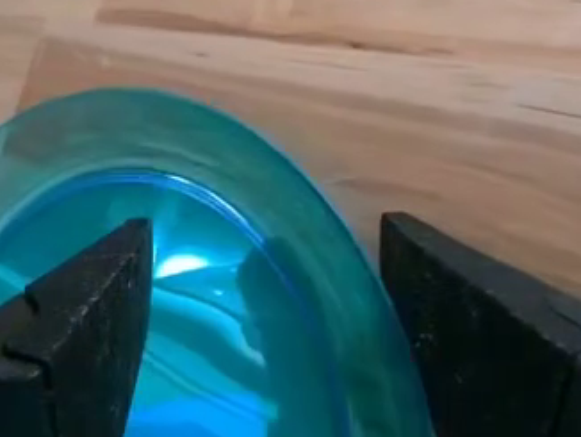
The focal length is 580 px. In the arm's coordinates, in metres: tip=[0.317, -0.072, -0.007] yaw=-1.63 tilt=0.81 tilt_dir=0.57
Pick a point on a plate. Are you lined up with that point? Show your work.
Plate: at (278, 380)
Going straight down, the gripper lands at: (285, 242)
Gap right in the picture ≈ -0.002 m
Gap up in the picture ≈ -0.025 m
Picture right, in the arm's axes = (cos(yaw), sin(yaw)) = (cos(-1.63), sin(-1.63)) = (-0.059, -0.998)
Picture up, in the arm's axes = (-sin(yaw), cos(yaw)) = (0.998, -0.059)
Move = gap right · picture right + gap up · picture up = -0.002 · (-0.059, -0.998) + (-0.025) · (0.998, -0.059) = (-0.025, 0.003) m
New position = tip + move = (0.317, -0.072) + (-0.025, 0.003) = (0.292, -0.069) m
Length of the move = √((-0.025)² + 0.003²) = 0.025 m
Lined up (within 0.02 m)? 0.025 ≥ 0.02, so no
